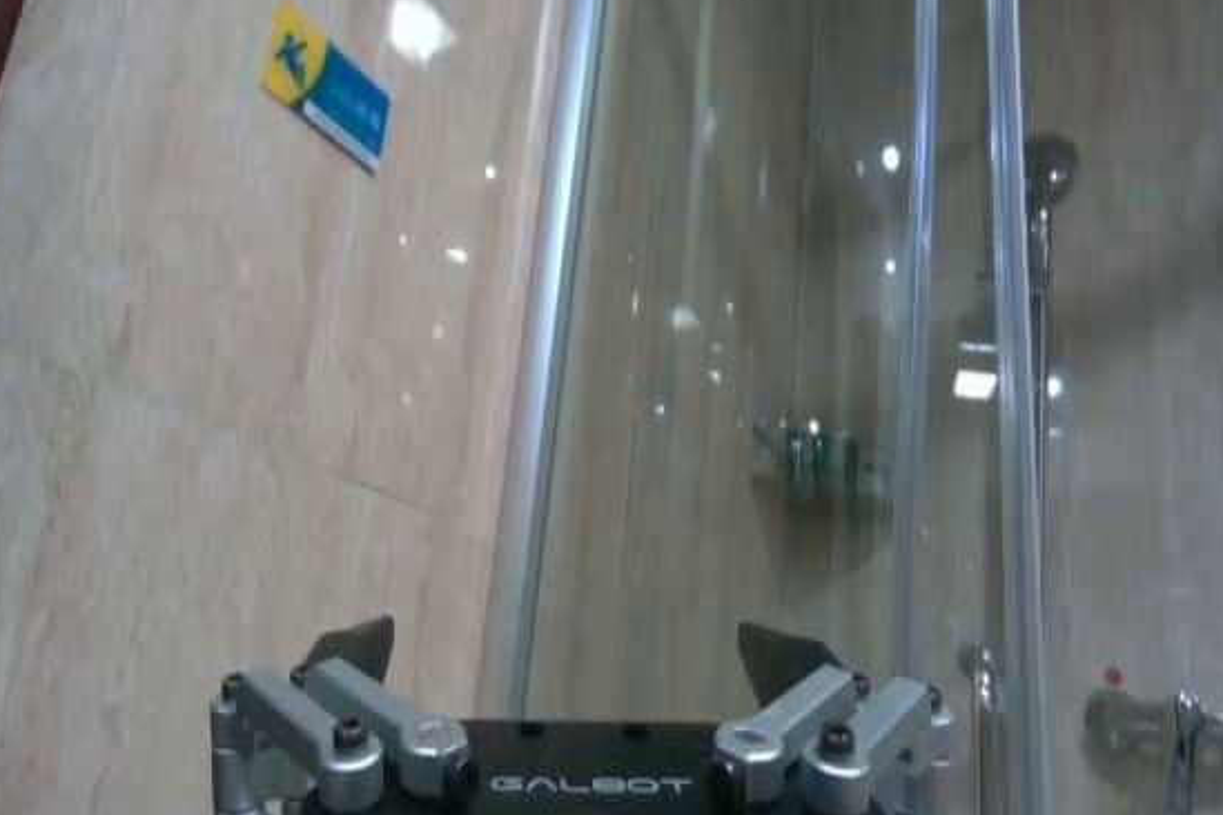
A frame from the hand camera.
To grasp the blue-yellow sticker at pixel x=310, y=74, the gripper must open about 0.06 meters.
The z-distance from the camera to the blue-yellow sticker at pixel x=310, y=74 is 0.59 meters.
